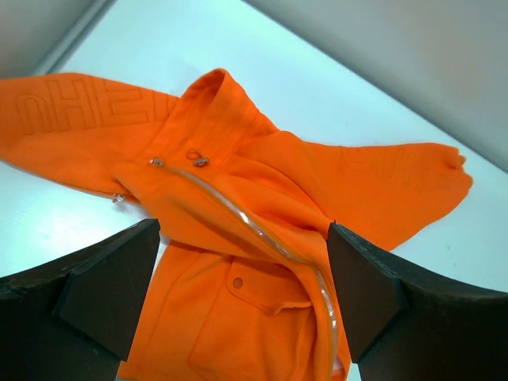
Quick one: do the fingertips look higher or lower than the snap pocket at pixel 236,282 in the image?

Higher.

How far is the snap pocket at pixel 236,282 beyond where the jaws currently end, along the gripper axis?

Roughly 109mm.

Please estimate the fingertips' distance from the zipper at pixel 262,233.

Roughly 228mm.

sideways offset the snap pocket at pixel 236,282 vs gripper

Left 20mm.

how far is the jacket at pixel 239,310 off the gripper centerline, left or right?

Left 16mm.

